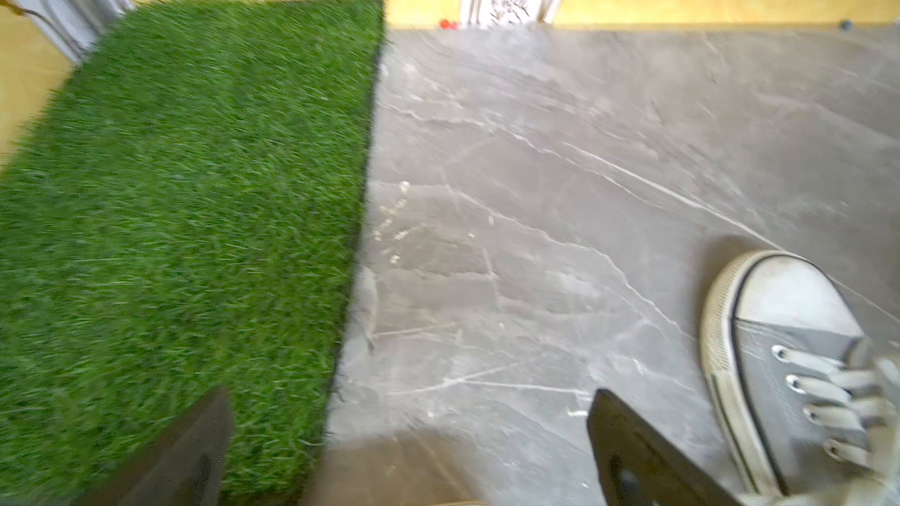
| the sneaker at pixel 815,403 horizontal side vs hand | Right |
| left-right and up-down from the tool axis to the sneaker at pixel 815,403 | Right 27.2 centimeters / down 13.2 centimeters |
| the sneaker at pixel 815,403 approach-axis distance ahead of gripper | 9.5 centimeters |
